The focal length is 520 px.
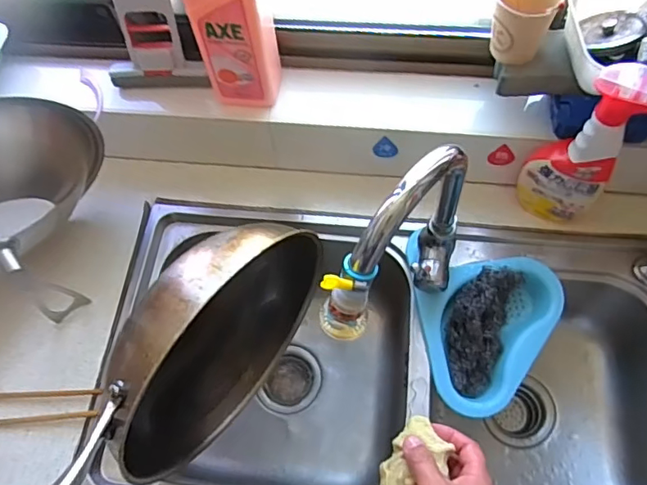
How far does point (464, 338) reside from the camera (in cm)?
68.4

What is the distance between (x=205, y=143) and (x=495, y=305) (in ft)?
1.595

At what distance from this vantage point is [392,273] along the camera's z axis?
0.854 metres

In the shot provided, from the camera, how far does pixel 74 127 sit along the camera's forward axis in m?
0.630

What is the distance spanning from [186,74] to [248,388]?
453mm

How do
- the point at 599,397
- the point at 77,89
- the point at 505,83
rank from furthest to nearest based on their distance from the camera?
the point at 77,89 → the point at 599,397 → the point at 505,83

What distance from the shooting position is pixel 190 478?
73.8cm

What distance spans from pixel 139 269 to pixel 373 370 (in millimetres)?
394

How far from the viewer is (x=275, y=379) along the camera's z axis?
0.875m

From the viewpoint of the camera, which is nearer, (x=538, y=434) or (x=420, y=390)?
(x=420, y=390)

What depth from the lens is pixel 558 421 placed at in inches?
30.96

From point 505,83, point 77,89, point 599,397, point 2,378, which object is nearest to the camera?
point 505,83

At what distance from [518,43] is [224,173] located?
45.3 cm

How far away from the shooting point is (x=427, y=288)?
2.220 feet

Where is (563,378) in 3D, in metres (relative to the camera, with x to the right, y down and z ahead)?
(0.375, 0.212, 0.807)

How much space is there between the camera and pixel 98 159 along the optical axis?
0.718m

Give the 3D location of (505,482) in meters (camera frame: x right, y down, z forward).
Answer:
(0.262, 0.345, 0.744)

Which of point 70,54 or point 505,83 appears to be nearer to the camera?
point 505,83

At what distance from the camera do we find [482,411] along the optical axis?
25.59 inches

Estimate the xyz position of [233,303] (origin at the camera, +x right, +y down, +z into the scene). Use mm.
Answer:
(-116, 79, 676)

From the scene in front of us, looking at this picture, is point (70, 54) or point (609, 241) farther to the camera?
point (70, 54)

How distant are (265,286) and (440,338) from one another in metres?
0.241

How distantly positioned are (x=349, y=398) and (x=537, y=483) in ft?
0.977
